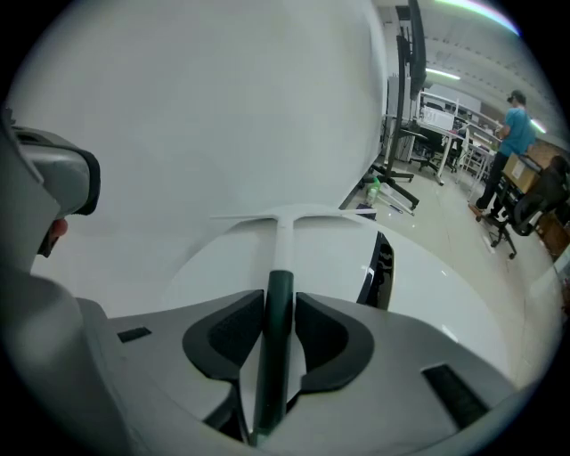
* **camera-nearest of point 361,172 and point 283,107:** Point 283,107.
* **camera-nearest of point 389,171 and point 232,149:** Point 232,149.
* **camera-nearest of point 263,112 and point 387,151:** Point 263,112.
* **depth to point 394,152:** 98 cm.
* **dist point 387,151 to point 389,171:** 119 cm.
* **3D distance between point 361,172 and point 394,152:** 45 cm.
